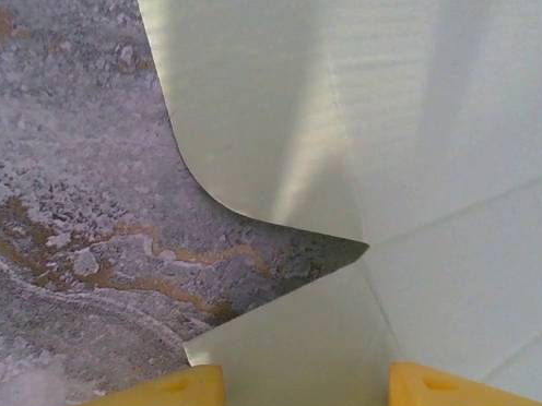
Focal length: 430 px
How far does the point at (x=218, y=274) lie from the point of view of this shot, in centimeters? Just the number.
10.5
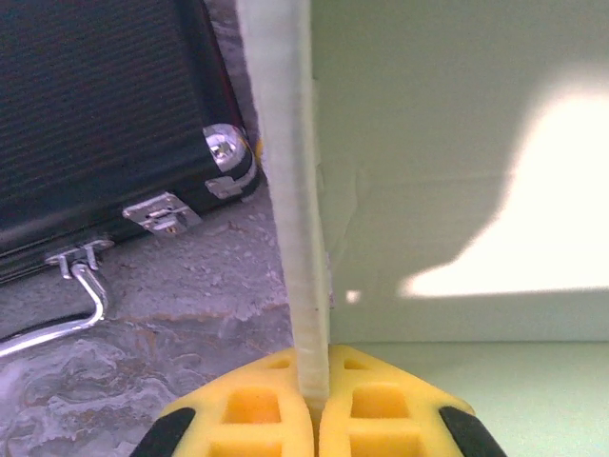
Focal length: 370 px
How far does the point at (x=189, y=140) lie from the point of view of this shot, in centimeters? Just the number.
16.6
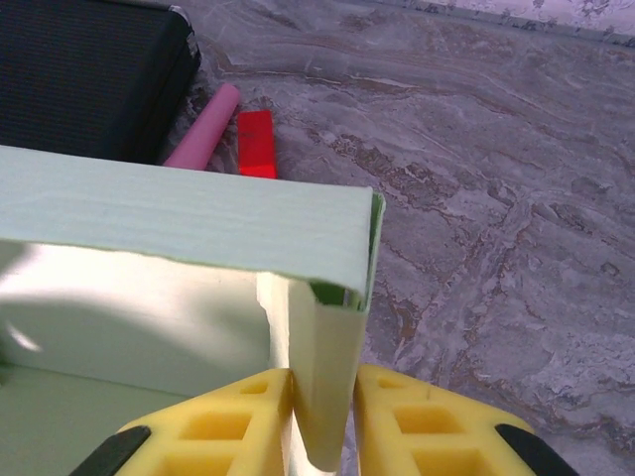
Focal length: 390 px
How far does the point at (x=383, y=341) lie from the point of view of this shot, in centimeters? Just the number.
29.3
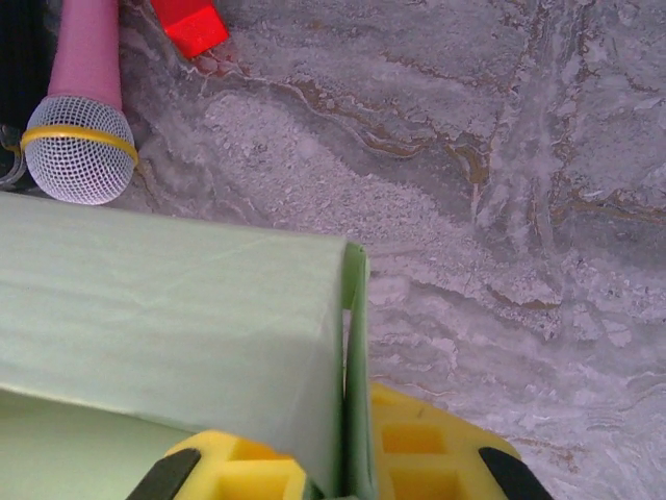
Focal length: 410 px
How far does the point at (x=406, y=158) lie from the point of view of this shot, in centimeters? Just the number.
23.0
